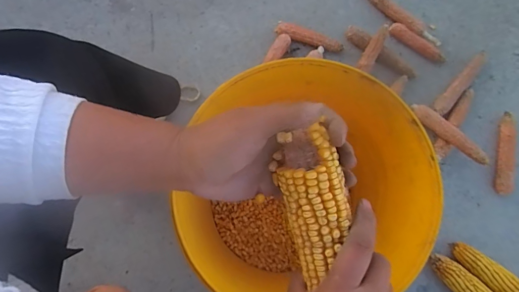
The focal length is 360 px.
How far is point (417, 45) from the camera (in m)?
0.781
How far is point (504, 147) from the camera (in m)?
0.742
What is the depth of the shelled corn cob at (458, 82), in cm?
77.3
